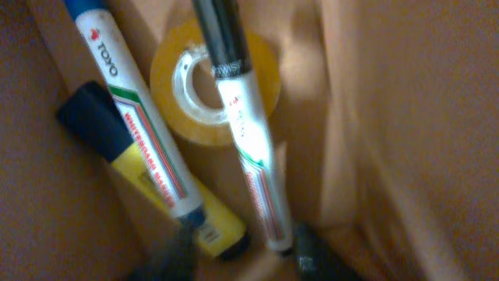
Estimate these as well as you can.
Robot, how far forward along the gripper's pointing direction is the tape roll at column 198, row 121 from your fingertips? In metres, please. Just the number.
0.038
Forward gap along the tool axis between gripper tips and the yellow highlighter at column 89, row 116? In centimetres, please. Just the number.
3.9
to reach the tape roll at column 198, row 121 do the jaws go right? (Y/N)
N
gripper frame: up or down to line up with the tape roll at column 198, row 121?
up
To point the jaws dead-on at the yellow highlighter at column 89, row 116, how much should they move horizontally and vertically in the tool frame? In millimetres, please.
left: 74, up: 32
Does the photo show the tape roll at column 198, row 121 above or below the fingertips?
above
